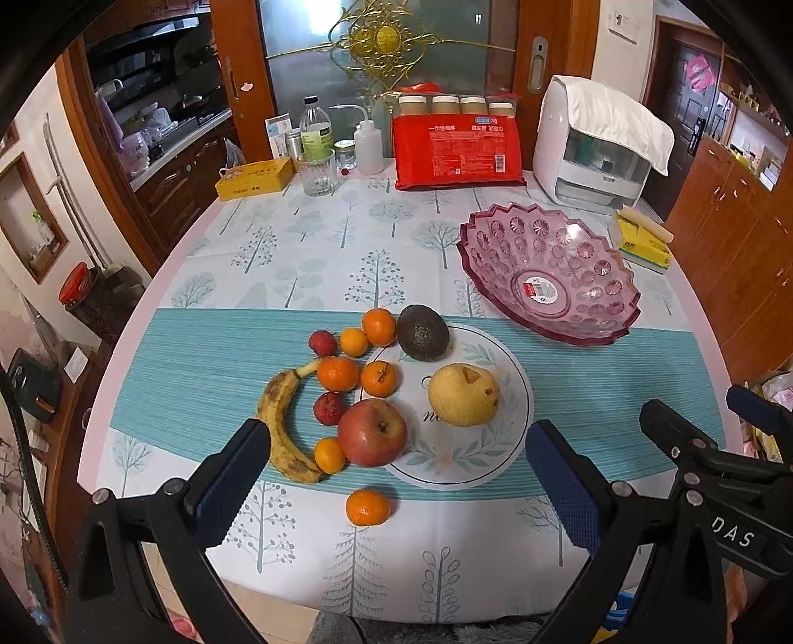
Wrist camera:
[INFO] the yellow pear width (real) (centimeters): 7.1
[INFO] farther of the white appliance and the spotted banana: white appliance
[INFO] the yellow pear @ (463, 401) to the spotted banana @ (282, 430) dist (centimeters): 18.5
[INFO] distance from the round printed placemat @ (500, 461) to the yellow box @ (254, 177) (centimeters): 72.2
[INFO] deeper object, the dark avocado vs the red apple: dark avocado
[INFO] the dark avocado aperture needed (centimeters): 5.8
[INFO] the red apple grip opening (centimeters): 6.5
